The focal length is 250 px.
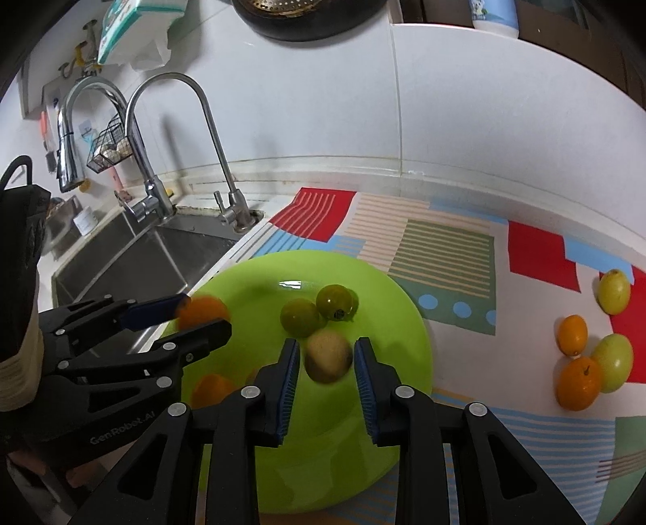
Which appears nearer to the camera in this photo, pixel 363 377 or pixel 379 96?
pixel 363 377

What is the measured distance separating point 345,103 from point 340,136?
5.0 centimetres

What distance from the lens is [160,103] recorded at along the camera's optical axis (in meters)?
0.361

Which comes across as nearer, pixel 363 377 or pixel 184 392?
pixel 363 377

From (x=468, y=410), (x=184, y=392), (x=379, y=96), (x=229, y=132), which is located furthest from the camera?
(x=229, y=132)

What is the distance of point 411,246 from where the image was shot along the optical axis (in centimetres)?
25.1

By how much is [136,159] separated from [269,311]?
47.3cm

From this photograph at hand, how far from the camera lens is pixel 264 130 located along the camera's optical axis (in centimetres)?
34.0

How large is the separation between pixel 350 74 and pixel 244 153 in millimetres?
240

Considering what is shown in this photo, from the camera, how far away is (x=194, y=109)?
350 millimetres

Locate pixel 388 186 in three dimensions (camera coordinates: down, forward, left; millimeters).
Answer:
(-122, 308, -82)

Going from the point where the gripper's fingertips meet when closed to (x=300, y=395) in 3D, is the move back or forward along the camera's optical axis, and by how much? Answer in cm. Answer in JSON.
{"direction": "forward", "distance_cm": 2.6}

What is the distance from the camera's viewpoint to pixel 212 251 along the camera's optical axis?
349mm

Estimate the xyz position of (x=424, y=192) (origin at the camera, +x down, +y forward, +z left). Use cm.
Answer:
(-10.9, 28.9, -12.6)

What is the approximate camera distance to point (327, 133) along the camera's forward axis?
30.5 centimetres

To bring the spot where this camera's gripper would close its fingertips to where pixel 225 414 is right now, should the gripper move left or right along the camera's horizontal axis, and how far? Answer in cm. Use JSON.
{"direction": "left", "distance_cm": 3.1}

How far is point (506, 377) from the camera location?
0.138 meters

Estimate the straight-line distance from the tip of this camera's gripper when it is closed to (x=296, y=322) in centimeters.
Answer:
5.6

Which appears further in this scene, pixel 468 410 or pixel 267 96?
pixel 267 96

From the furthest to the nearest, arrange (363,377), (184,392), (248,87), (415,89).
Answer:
(248,87)
(415,89)
(184,392)
(363,377)

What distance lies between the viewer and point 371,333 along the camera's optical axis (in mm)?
177

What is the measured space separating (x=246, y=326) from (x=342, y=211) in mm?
190

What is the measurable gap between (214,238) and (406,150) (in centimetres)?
31.5

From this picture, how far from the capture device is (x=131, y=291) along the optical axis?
0.319 meters

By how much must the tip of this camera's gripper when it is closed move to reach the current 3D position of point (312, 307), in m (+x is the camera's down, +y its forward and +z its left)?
(-0.014, 0.055, 0.012)

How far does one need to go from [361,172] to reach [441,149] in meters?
0.113

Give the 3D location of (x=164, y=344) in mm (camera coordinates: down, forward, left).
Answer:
(33, 102, 81)
